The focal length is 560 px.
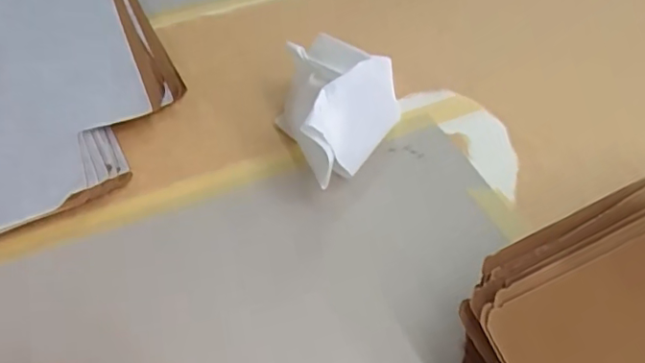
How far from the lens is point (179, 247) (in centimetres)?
29.5

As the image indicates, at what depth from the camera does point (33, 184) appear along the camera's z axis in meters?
0.302

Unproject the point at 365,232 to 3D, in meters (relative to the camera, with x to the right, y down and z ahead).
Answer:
(0.024, 0.028, 0.308)

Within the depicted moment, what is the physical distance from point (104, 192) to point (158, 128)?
2.32 inches

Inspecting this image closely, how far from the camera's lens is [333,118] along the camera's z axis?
31.0 cm

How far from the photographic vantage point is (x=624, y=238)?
231 millimetres

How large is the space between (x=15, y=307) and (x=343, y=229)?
6.73 inches

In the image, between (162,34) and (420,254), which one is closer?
(420,254)

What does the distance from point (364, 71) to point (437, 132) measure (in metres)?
0.063

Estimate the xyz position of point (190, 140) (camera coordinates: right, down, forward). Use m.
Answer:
(-0.081, -0.025, 0.345)

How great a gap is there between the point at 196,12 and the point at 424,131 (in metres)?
0.200

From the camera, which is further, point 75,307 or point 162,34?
point 162,34

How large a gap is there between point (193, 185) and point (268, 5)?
175mm

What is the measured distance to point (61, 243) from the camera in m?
0.294

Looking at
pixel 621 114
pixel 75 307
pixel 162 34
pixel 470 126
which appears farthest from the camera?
pixel 621 114

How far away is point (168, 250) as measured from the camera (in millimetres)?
295

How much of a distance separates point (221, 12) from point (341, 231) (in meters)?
0.213

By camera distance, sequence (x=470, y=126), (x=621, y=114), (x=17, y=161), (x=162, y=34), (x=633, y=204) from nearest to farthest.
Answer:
(x=633, y=204)
(x=17, y=161)
(x=470, y=126)
(x=162, y=34)
(x=621, y=114)

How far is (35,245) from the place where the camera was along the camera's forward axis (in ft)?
0.963

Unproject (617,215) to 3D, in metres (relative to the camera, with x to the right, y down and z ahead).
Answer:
(0.125, 0.014, 0.237)

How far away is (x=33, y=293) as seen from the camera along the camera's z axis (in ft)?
0.930

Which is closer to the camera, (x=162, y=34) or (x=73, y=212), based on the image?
(x=73, y=212)

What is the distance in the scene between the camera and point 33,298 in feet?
0.930
